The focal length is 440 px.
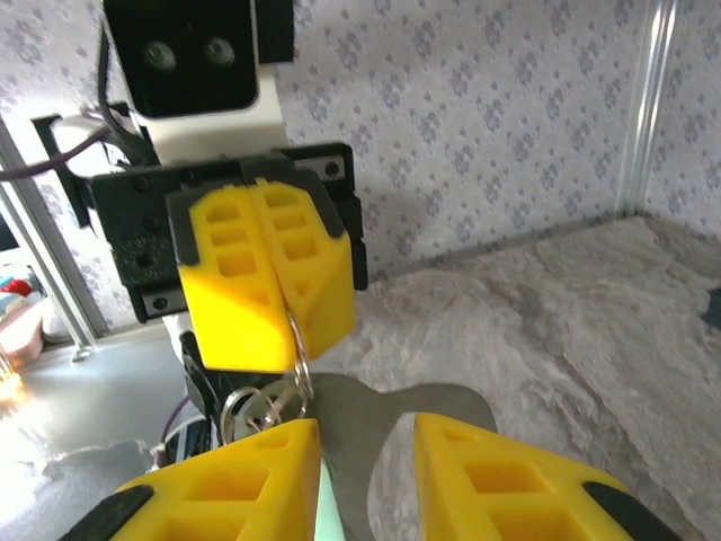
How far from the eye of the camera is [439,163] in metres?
0.747

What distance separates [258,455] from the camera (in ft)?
0.241

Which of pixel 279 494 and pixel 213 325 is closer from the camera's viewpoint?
pixel 279 494

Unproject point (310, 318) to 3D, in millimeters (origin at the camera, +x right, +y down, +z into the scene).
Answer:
(-14, 12, 116)

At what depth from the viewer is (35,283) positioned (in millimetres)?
867

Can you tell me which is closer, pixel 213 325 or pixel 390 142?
pixel 213 325

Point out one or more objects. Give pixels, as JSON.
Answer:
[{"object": "keyring", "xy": [295, 338]}, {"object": "key", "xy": [265, 408]}]

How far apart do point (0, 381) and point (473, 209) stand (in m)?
0.785

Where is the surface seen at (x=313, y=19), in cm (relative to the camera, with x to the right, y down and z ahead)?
(-6.7, -34.9, 60.7)

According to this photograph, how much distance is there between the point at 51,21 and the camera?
539mm

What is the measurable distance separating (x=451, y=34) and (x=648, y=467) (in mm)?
610

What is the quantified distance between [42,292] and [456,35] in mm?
885

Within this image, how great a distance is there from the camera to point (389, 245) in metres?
0.792

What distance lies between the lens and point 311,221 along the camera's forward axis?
0.457 feet

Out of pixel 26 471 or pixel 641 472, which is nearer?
pixel 641 472

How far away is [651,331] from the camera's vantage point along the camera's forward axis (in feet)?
1.803

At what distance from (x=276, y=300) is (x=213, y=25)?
88 millimetres

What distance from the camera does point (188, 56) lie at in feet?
0.449
